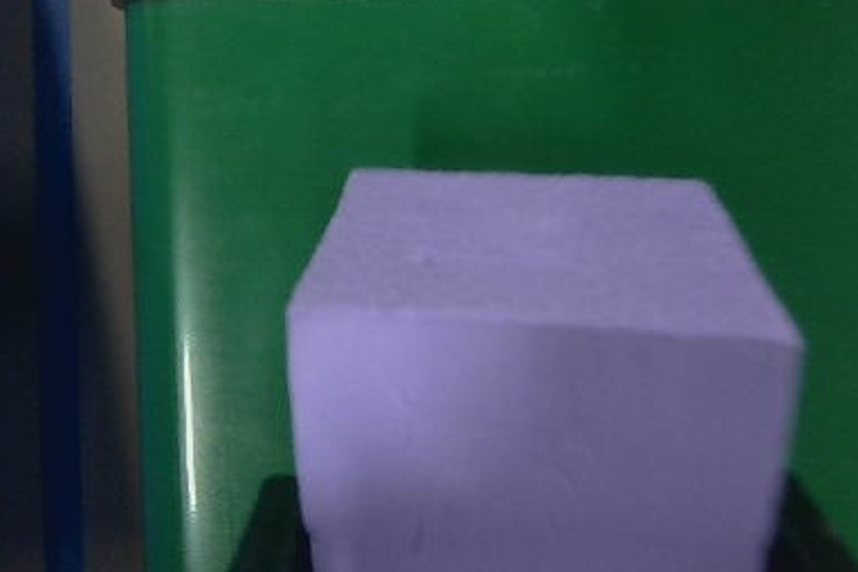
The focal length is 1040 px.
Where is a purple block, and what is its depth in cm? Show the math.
Location: (544, 368)
Endpoints: (295, 429), (789, 429)
Apparent size = 789 - 295 = 494 px
Physical size ≈ 5.9 cm
Distance from the camera = focal length * physical size / apparent size = 1040 * 5.9 / 494 = 12.4 cm
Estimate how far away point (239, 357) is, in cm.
21.5
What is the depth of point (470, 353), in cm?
12.3
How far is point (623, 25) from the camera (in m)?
0.227
